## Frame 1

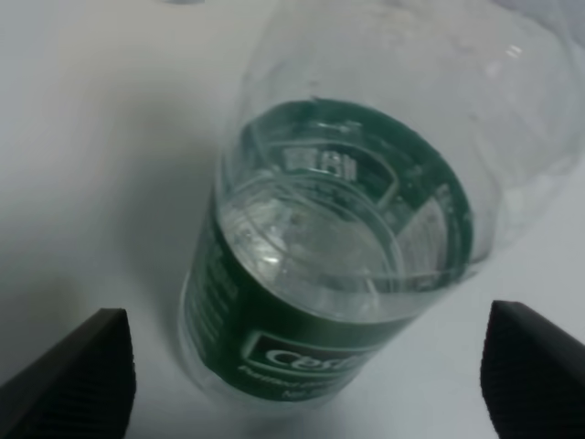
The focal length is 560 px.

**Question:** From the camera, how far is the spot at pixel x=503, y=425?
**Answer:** 0.113 metres

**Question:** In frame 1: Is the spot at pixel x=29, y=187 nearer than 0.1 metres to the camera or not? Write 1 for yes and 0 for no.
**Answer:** 0

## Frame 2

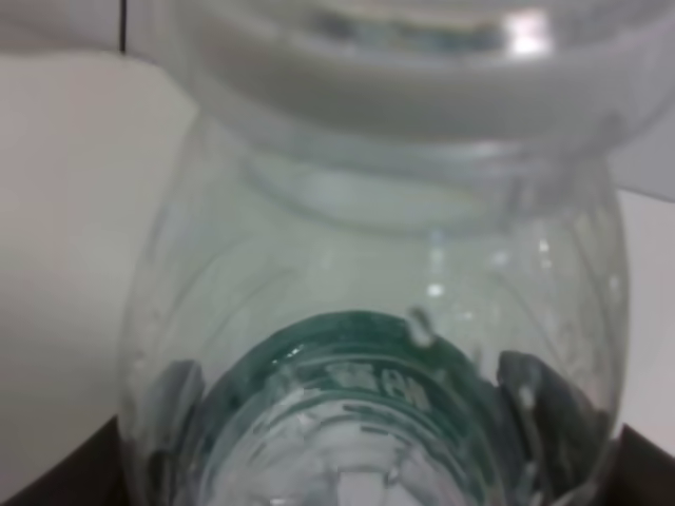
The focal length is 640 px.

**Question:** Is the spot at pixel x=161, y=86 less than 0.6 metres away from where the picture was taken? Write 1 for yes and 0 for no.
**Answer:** 1

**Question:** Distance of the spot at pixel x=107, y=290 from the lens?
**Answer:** 0.246 metres

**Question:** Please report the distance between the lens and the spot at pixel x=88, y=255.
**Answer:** 0.254 metres

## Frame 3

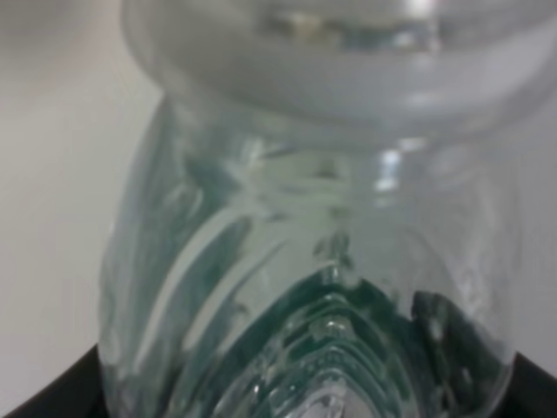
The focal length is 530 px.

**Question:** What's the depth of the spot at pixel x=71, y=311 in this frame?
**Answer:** 0.248 metres

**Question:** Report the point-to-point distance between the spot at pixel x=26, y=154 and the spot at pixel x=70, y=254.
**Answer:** 0.055 metres

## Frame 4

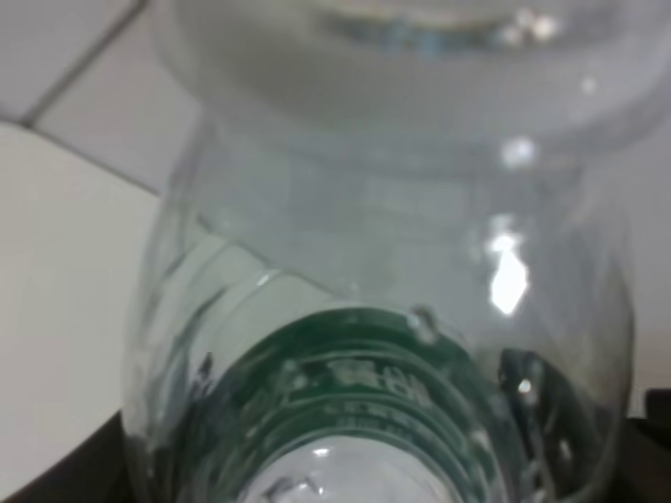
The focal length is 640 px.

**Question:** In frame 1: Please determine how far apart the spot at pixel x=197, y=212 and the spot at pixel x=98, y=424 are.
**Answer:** 0.090 metres

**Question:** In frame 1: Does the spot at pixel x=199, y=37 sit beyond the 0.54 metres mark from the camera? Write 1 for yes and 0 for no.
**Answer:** 0

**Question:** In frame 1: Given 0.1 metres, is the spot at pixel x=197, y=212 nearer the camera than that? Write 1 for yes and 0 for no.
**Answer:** 0

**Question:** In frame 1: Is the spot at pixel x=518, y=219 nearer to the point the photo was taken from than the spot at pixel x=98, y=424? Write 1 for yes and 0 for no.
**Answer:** 0

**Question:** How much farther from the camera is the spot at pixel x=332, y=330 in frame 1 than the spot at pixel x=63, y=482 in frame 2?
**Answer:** 0.024 metres

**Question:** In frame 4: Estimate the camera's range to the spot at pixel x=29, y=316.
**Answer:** 0.317 metres

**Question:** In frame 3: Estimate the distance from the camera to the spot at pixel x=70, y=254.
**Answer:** 0.234 metres

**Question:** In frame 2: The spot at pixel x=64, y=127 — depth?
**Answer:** 0.289 metres

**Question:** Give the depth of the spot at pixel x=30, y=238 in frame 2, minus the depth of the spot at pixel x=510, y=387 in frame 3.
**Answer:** 0.151 metres

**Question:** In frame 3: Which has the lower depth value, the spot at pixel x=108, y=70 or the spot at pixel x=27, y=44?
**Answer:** The spot at pixel x=27, y=44

